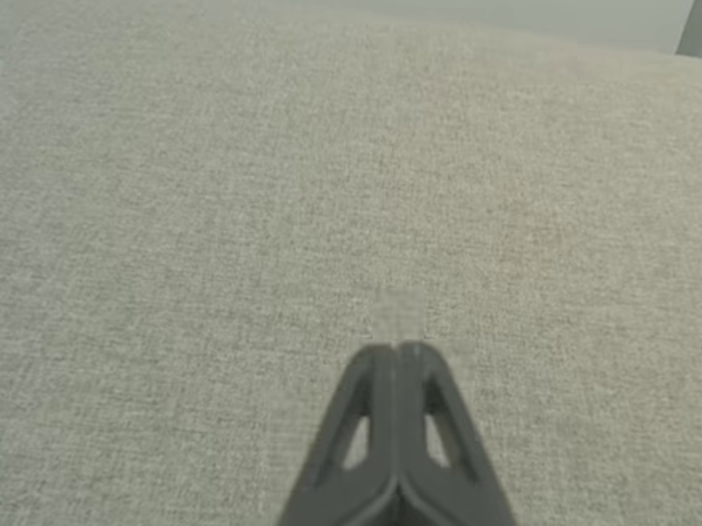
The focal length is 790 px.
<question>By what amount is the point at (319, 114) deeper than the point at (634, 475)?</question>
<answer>11.8 centimetres</answer>
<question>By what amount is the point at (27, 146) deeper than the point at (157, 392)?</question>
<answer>8.0 centimetres</answer>
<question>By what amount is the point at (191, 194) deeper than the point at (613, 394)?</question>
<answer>5.3 centimetres</answer>
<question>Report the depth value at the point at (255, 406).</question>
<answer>18.5 centimetres</answer>
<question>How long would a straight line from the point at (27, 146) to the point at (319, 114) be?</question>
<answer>10.1 centimetres</answer>
